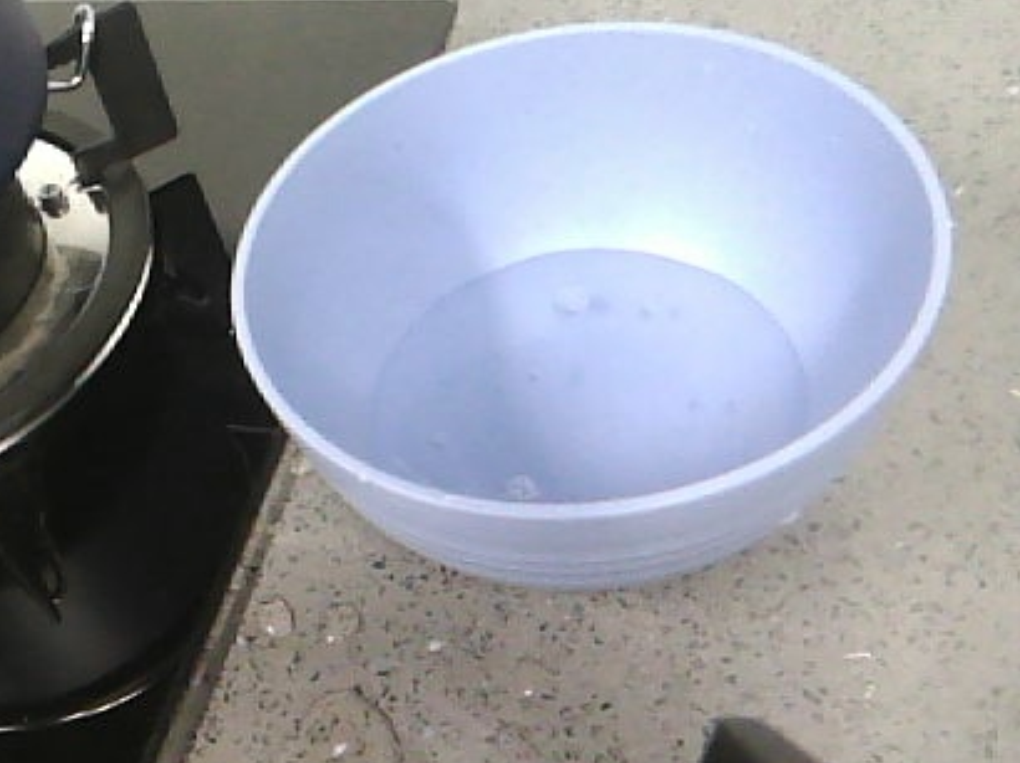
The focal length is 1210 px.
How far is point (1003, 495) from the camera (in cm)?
28.3
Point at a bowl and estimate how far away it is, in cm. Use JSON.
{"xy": [590, 289], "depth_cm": 33.3}
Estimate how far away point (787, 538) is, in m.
0.29
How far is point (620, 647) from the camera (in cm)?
27.8
